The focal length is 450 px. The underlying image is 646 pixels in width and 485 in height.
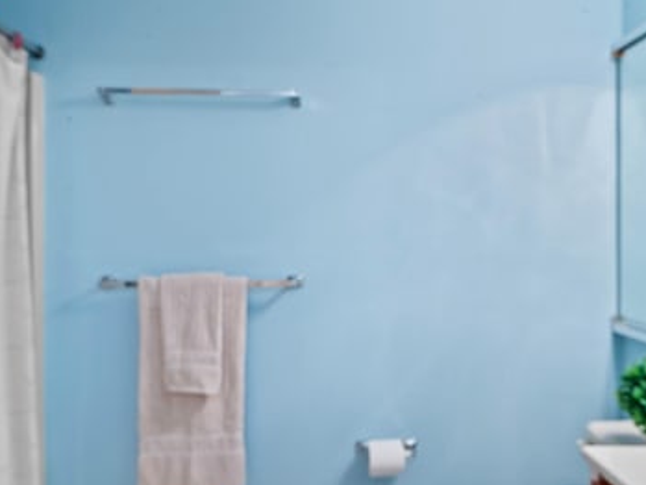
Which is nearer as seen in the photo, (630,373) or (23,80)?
(630,373)

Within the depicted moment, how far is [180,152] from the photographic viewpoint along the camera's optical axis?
146 centimetres

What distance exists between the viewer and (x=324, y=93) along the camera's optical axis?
57.5 inches

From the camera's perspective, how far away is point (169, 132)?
4.79 ft

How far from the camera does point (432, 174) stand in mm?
1465

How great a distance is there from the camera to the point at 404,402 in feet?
4.81

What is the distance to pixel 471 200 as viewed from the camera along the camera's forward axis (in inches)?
57.7

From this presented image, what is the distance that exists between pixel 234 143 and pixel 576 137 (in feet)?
3.66

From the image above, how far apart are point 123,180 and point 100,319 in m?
0.45

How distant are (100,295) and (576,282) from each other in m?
1.54

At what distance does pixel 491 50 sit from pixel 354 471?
1.43 m

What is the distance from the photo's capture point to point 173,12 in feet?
4.79

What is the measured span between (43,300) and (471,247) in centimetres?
137

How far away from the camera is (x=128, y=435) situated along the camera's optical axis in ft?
4.78

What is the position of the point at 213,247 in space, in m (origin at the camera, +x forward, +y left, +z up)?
(1.47, 0.35, -0.02)

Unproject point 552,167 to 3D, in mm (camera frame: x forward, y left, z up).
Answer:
(1465, -755, 246)

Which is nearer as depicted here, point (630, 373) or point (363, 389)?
point (630, 373)

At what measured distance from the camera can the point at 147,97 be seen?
1.45 meters

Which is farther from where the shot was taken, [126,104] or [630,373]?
[126,104]

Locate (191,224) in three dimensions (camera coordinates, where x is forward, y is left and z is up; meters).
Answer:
(1.47, 0.42, 0.06)

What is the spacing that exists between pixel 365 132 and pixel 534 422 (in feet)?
3.62
